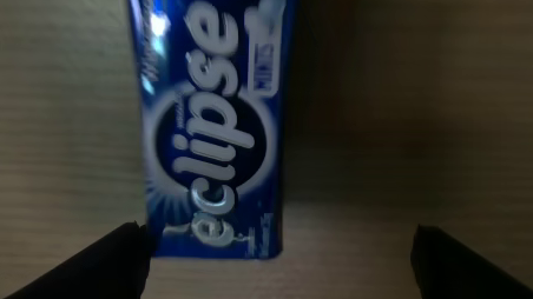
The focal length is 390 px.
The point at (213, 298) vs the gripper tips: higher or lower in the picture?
Lower.
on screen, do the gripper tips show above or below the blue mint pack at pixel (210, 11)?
Below.
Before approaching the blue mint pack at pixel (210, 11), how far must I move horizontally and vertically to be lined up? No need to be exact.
Left 2 centimeters, up 5 centimeters.
